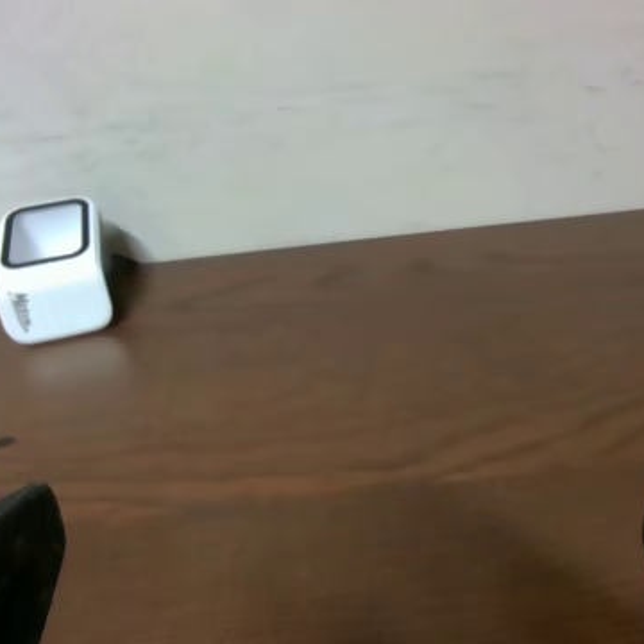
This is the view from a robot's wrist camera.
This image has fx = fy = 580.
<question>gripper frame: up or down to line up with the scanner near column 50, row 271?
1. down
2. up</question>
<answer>1</answer>
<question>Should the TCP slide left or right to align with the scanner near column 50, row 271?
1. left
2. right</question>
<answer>1</answer>
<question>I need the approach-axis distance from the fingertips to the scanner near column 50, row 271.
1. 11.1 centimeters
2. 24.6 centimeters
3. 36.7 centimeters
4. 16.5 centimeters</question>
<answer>3</answer>
